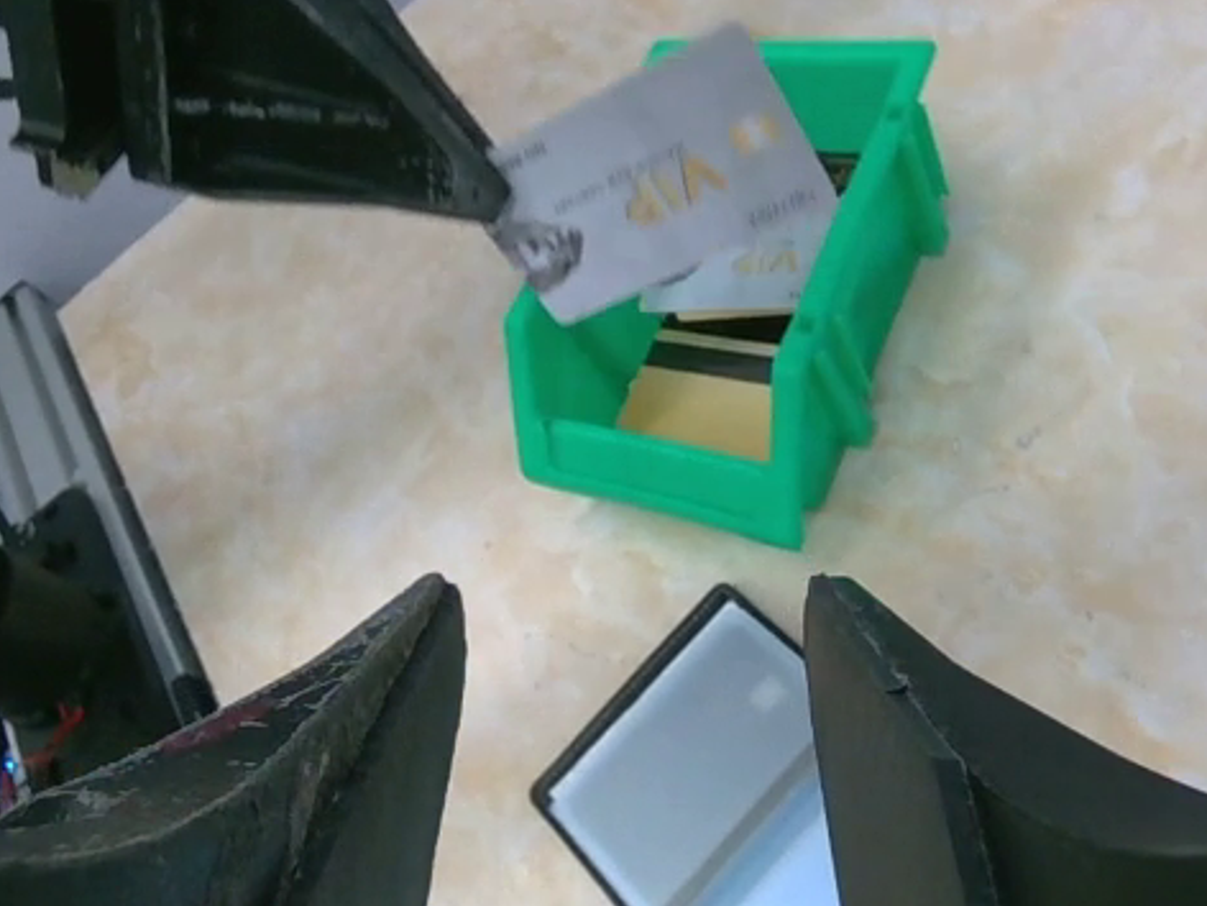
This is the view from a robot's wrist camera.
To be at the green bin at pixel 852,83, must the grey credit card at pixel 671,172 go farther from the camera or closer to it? farther
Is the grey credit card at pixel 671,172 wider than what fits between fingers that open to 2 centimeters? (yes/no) yes
